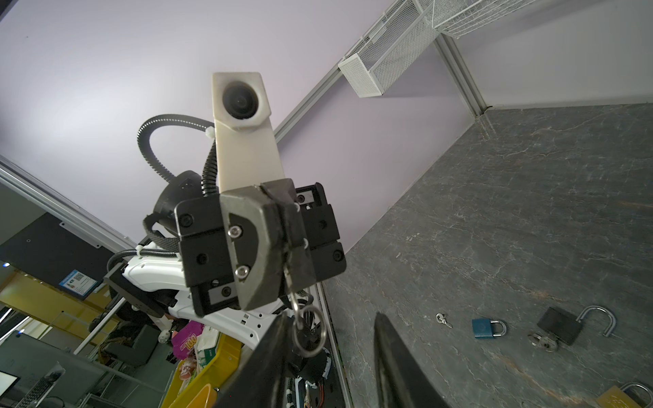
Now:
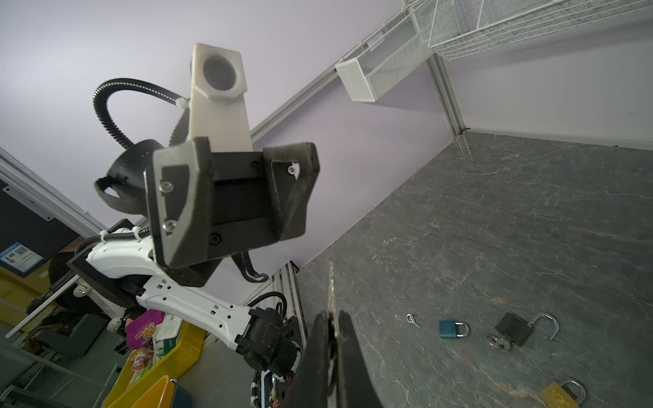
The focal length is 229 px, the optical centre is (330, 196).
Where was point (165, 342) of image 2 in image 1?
[206, 352]
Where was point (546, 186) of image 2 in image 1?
[586, 158]
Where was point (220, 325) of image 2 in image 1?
[251, 335]
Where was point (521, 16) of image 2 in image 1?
out of view
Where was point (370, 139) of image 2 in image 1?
[383, 133]
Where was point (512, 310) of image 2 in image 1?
[556, 304]
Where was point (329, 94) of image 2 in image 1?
[336, 93]
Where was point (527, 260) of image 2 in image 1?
[570, 245]
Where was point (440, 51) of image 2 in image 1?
[446, 30]
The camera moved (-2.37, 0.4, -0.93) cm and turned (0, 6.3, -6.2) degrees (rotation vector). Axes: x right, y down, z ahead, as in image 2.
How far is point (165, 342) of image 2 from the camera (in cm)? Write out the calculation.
Match in image 1: (206, 352)
Lens distortion: small, but non-square pixels can throw off triangulation
Depth ≈ 65.0 cm
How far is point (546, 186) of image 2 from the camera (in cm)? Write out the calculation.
Match in image 1: (586, 158)
Lens distortion: small
Without the rotation = (586, 158) rotated by (0, -6.3, 6.2) degrees = (538, 186)
Shift in x = 538 - 546 = -8 px, too small to triangulate
Depth ≈ 45.4 cm
